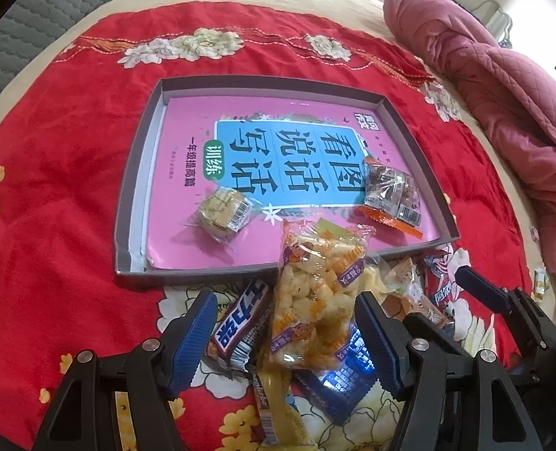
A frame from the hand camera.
How far back from the lens is pixel (305, 166) in inches? No need to be exact. Leave out the unit.
9

Say the depth of the yellow puffed-snack bag at (318, 296). I need it in inches. No need to be exact. Leave out the unit.
5

How far would I have to move to get from the yellow puffed-snack bag at (318, 296) to pixel (414, 127) in a straight line in inches? No need to be exact. Leave out the unit.
12

Which lies at the greater depth: pixel (276, 338) or pixel (216, 332)?
pixel (216, 332)

Need to know the nearer one: pixel (164, 84) or pixel (411, 103).
pixel (164, 84)

distance from camera to pixel (414, 127) in inches? No need to be exact. Leave out the unit.
12

